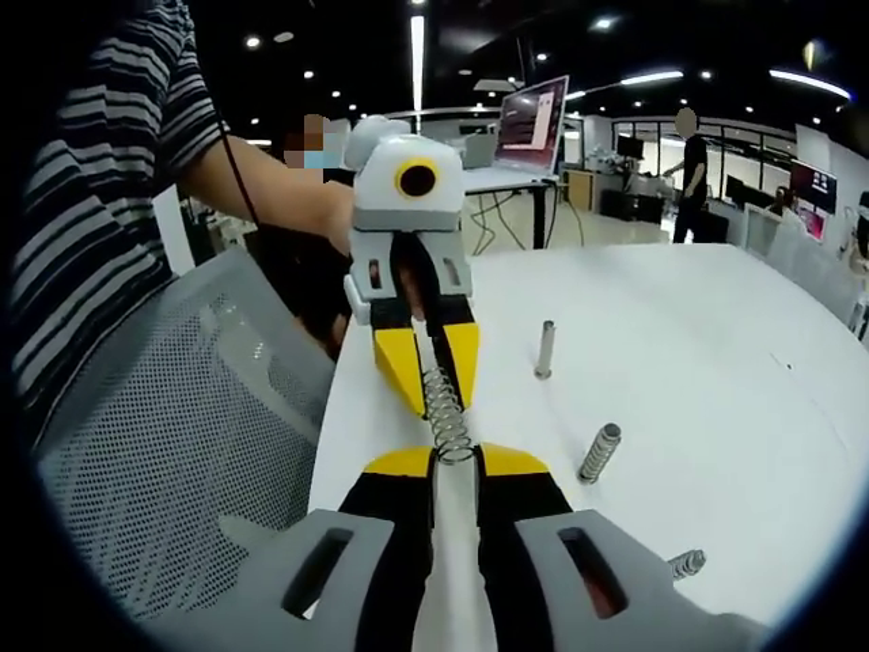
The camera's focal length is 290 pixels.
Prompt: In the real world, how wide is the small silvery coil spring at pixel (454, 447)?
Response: Roughly 0.6 inches.

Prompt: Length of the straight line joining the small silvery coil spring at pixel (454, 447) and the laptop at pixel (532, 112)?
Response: That's roughly 29.2 inches.

